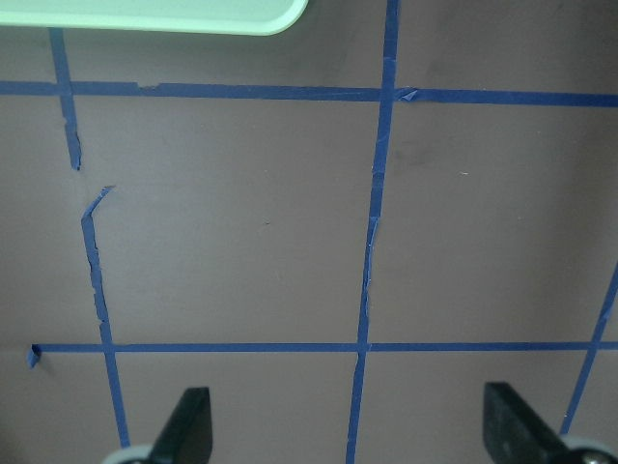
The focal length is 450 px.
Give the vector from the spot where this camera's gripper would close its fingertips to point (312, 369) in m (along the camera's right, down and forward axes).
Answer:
(-0.010, 0.078, 0.287)

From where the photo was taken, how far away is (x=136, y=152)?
1.162ft

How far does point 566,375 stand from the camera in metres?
0.465

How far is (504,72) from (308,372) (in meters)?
0.320

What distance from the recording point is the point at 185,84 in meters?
0.336

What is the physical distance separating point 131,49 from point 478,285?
35.1 cm

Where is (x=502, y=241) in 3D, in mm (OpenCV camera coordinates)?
(171, 7, 400)

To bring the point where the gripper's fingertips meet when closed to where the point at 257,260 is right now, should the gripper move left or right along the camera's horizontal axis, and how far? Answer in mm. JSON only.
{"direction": "left", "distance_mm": 59}

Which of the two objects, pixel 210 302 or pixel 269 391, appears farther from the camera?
pixel 269 391

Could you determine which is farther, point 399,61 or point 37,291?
point 37,291

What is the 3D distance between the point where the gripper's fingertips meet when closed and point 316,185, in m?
0.233

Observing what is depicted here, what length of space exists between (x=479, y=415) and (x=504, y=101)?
0.328 meters

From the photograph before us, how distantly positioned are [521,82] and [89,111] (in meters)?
0.333

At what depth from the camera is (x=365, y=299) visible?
0.417m

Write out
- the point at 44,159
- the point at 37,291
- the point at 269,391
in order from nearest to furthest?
the point at 44,159 < the point at 37,291 < the point at 269,391

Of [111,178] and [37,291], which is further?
[37,291]

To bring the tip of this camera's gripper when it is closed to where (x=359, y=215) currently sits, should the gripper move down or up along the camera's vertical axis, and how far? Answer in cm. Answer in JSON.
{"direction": "up", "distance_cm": 7.4}

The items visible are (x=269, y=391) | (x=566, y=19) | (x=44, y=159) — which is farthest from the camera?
(x=269, y=391)

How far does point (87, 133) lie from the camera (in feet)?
1.139

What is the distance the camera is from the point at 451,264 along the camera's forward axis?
1.335ft

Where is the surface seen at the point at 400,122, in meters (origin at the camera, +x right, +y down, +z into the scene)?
(0.071, -0.088, 0.354)

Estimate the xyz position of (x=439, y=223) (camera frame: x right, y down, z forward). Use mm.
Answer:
(113, -9, 391)

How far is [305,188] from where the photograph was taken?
14.66 inches

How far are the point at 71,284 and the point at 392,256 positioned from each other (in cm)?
28.7

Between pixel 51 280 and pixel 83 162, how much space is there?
0.381 ft

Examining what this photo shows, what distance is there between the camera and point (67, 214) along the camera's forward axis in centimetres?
37.2

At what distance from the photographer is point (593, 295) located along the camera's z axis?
42.7 centimetres
